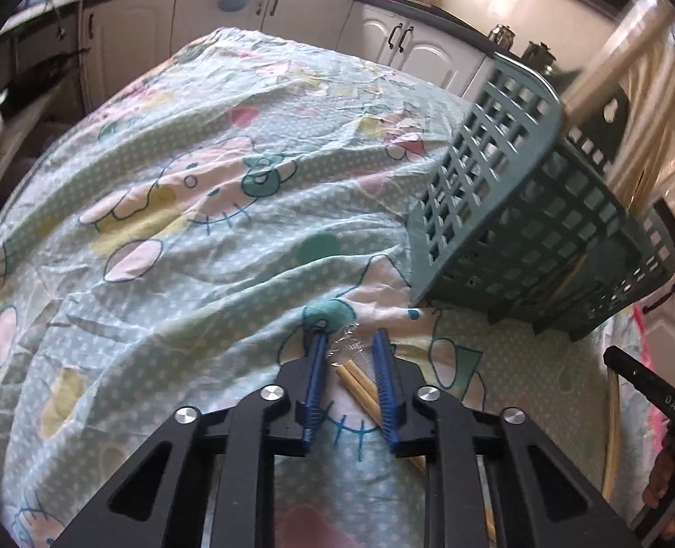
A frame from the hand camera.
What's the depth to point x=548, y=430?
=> Maybe 119 millimeters.
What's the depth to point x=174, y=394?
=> Maybe 86 millimeters.
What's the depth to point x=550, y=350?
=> Maybe 155 millimeters.
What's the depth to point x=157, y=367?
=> Maybe 88 millimeters.
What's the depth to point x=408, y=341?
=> Maybe 128 millimeters.
